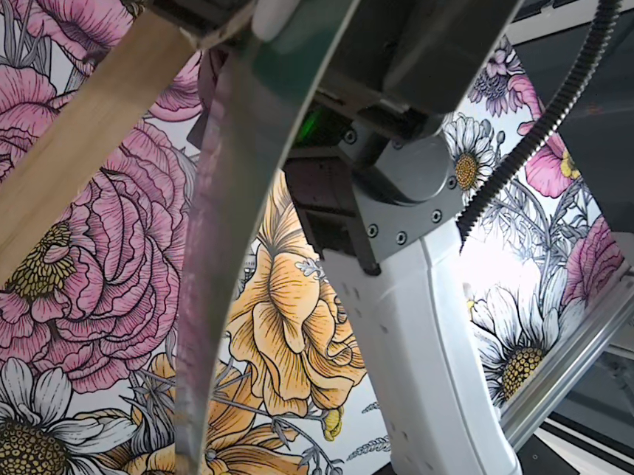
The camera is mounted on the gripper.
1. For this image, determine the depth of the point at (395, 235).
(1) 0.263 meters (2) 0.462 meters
1
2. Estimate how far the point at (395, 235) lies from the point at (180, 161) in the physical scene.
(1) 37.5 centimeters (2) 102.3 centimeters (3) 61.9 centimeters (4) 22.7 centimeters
1
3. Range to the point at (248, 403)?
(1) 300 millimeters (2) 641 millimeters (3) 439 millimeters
2
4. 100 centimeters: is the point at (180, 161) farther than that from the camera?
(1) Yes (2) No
2
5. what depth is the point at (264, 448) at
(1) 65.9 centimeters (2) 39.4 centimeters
1
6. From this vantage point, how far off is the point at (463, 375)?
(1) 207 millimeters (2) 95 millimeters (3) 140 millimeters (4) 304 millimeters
4
